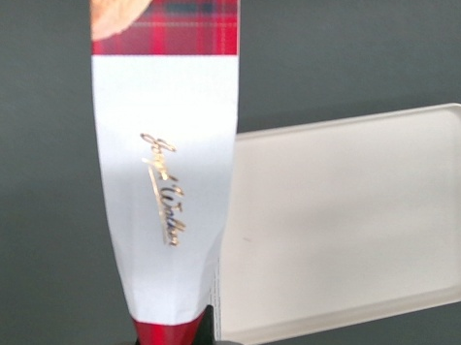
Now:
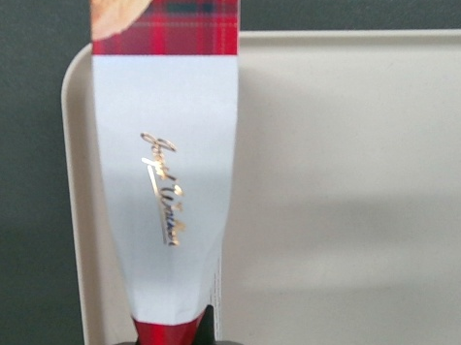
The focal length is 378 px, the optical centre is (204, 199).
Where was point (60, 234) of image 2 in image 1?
hidden
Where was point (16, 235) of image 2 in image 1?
hidden
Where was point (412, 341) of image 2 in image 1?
[371, 263]
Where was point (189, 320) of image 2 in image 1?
moved
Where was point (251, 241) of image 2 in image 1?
[286, 226]
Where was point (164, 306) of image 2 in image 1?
moved
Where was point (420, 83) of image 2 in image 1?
[351, 141]
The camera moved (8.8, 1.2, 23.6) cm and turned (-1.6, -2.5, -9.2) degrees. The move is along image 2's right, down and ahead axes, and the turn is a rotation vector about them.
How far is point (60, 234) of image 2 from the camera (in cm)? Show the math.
Match in image 1: hidden, so can't triangulate
Estimated depth: about 21.6 cm
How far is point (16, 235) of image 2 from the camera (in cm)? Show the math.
Match in image 1: hidden, so can't triangulate
Estimated depth: about 21.4 cm
